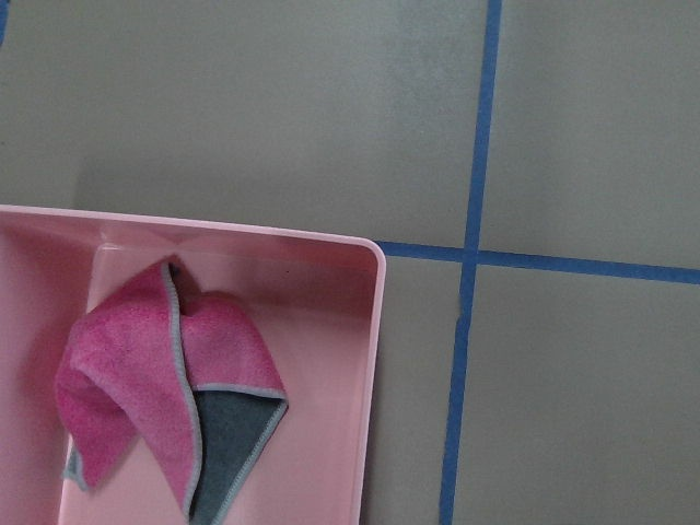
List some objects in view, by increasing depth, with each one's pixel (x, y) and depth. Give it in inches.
1. pink cloth: [132, 364]; 13.3 in
2. pink plastic bin: [315, 299]; 14.9 in

